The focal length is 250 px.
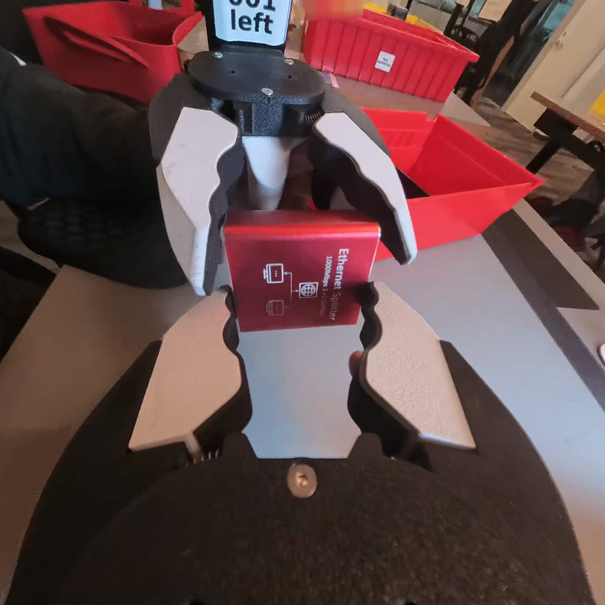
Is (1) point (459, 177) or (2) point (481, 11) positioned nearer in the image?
(1) point (459, 177)

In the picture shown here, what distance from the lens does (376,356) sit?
83 mm

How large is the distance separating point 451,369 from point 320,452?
0.508 ft

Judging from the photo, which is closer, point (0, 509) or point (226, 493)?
point (226, 493)

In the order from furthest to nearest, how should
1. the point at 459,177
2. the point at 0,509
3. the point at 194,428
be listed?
the point at 459,177 > the point at 0,509 > the point at 194,428

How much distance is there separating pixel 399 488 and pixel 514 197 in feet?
1.459

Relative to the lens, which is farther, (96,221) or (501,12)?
(501,12)

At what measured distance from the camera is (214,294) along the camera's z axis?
115 millimetres

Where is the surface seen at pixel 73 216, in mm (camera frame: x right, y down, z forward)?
(-229, -86, 255)

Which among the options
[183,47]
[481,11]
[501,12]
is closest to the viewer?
[183,47]

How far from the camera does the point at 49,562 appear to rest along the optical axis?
43 mm

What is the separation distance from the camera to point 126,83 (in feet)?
1.766

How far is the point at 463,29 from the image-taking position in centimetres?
278.1

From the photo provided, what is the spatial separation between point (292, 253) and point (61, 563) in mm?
97

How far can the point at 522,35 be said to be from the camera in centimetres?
238.0

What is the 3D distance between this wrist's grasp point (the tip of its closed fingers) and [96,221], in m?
0.249

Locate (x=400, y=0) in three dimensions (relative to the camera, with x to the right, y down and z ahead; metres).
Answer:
(1.639, -5.043, 4.238)

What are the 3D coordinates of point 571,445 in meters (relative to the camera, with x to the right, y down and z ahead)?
(0.258, 0.137, 0.243)

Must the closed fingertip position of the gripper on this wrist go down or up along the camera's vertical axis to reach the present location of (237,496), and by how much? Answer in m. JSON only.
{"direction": "down", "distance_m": 0.045}

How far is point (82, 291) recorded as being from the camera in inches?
9.07

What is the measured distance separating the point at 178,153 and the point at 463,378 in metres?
0.130

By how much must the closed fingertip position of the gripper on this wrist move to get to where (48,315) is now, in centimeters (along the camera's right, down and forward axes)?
(-21.1, 2.0, 6.8)

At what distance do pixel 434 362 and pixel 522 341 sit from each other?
12.75 inches

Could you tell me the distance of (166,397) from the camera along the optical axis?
0.228 ft

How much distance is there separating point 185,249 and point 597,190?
7.835 feet

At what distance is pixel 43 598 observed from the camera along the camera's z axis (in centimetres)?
3.9

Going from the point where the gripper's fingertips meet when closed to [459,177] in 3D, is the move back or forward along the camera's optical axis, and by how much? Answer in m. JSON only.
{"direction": "forward", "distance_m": 0.285}
